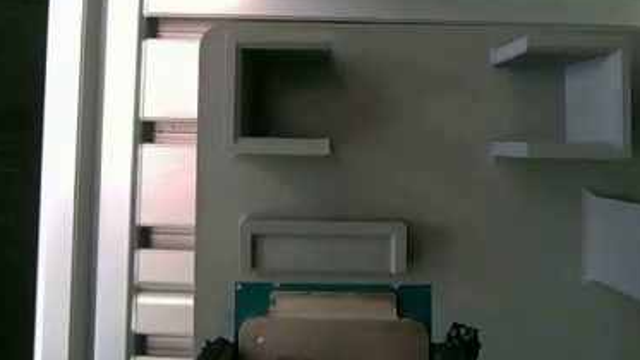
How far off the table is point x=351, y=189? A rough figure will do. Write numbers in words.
Zero centimetres.
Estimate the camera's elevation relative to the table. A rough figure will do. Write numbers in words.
Twenty-five centimetres.
